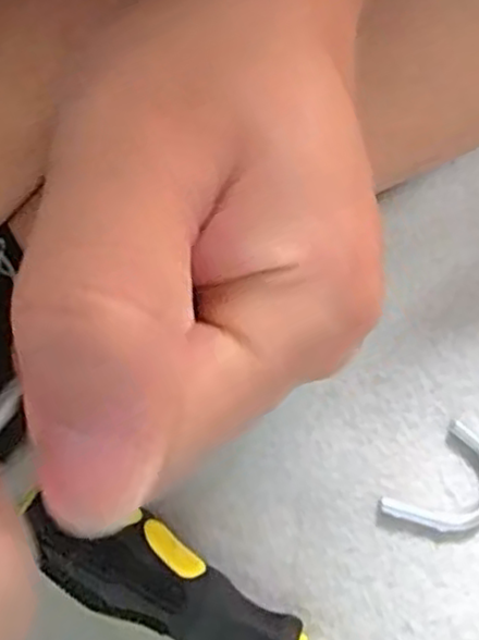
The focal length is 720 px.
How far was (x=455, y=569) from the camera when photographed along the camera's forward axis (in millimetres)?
273

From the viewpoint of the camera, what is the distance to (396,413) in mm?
284

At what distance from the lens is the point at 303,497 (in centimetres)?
28.7

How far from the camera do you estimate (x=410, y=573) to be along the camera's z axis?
0.28 metres

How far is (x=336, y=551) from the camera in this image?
0.28 m

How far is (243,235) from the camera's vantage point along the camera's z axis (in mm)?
109

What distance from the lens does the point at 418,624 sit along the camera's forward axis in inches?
10.69

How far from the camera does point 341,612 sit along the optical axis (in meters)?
0.28

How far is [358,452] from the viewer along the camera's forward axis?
284 millimetres
